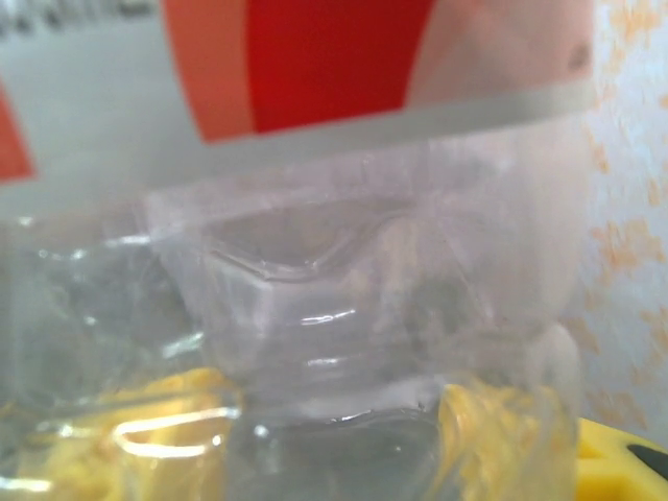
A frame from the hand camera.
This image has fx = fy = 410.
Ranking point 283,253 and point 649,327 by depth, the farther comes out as point 649,327.
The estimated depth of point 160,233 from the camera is 7 in.
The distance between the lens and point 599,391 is 18 in.
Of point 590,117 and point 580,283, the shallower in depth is point 590,117.
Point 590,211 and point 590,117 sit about 3 in from each other.
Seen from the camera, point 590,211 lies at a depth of 15 in.
